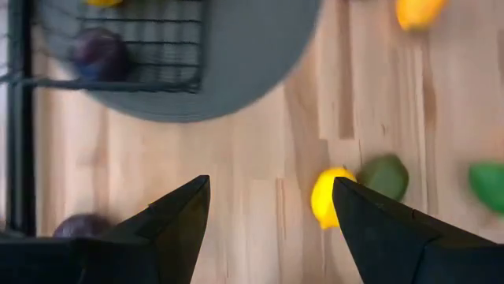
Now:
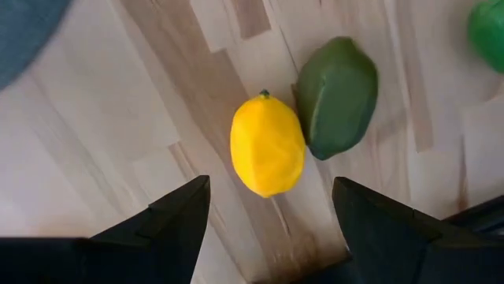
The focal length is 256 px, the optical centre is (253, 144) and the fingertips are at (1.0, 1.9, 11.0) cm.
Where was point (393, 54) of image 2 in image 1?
[420, 176]
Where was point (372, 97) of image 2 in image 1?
[402, 191]
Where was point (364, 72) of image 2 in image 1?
[400, 173]
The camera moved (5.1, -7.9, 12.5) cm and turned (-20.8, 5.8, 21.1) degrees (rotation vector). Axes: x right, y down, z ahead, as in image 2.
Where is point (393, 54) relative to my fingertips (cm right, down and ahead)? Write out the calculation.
Match in image 1: (420, 176)
Lens distortion: small
Without the rotation = (420, 176) rotated by (20.8, -5.8, -21.1) degrees = (378, 26)
Shift in y = 26 − 54 = -28 px
Pixels from centre = 26 − 144 = -118 px
Depth = (focal length × move down − pixels from centre × move ahead) ÷ shift = (256 × (-7.9) − (-118) × 12.5) ÷ (-28) = (-2022.4 − (-1475)) ÷ (-28) = -547.4 ÷ (-28) = 19.6 cm
Right of the camera = (x − centre x) × depth ÷ focal length = (393 − 253) × 19.6 ÷ 256 = 10.7 cm
Down from the camera = (y − centre y) × depth ÷ focal length = (54 − 144) × 19.6 ÷ 256 = -6.9 cm
Offset = (right, down, depth) − fingertips = (10.7, -6.9, 19.6) − (1.0, 1.9, 11.0) = (9.7, -8.8, 8.6) cm
Between the fingers? no
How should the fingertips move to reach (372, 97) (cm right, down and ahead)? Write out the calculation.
Match in image 1: (402, 191)
Lens distortion: small
Without the rotation = (402, 191) rotated by (20.8, -5.8, -21.1) degrees = (364, 47)
Shift in y = 47 − 97 = -50 px
Pixels from centre = 47 − 144 = -97 px
Depth = (focal length × move down − pixels from centre × move ahead) ÷ shift = (256 × (-7.9) − (-97) × 12.5) ÷ (-50) = (-2022.4 − (-1212.5)) ÷ (-50) = -809.9 ÷ (-50) = 16.2 cm
Right of the camera = (x − centre x) × depth ÷ focal length = (372 − 253) × 16.2 ÷ 256 = 7.5 cm
Down from the camera = (y − centre y) × depth ÷ focal length = (97 − 144) × 16.2 ÷ 256 = -3.0 cm
Offset = (right, down, depth) − fingertips = (7.5, -3.0, 16.2) − (1.0, 1.9, 11.0) = (6.5, -4.9, 5.2) cm
Between the fingers? no
